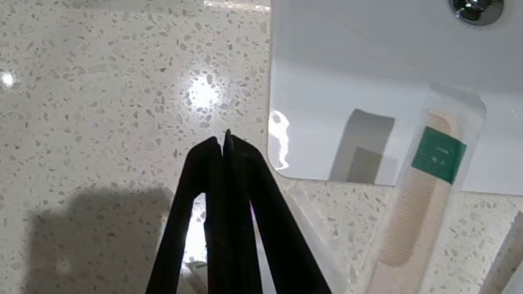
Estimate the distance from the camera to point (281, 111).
Approximately 43.9 cm.
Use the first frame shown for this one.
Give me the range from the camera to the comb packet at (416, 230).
Approximately 30.0 cm.
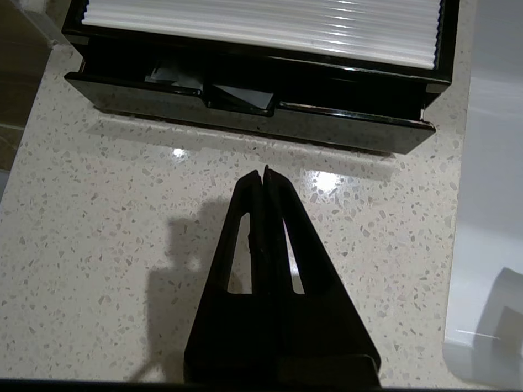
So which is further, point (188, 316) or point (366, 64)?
Point (188, 316).
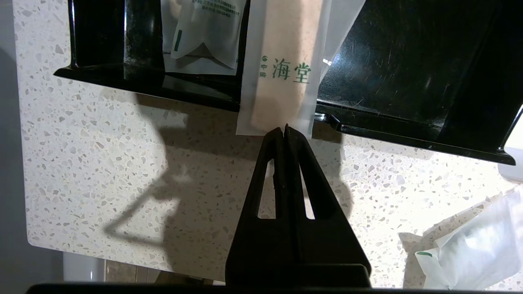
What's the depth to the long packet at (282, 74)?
Approximately 12.0 cm.
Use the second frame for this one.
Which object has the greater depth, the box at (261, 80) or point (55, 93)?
Point (55, 93).
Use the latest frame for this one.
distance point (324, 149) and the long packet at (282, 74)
Approximately 7.3 cm.
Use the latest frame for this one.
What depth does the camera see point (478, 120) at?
Approximately 13.6 cm.
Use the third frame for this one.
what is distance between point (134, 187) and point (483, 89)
Approximately 22.0 cm.
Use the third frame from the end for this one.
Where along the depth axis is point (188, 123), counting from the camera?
Approximately 28.6 cm.
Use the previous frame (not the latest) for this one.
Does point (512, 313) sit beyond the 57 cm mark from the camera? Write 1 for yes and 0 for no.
0
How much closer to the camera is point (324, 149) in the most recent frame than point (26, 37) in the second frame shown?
8.8 cm.
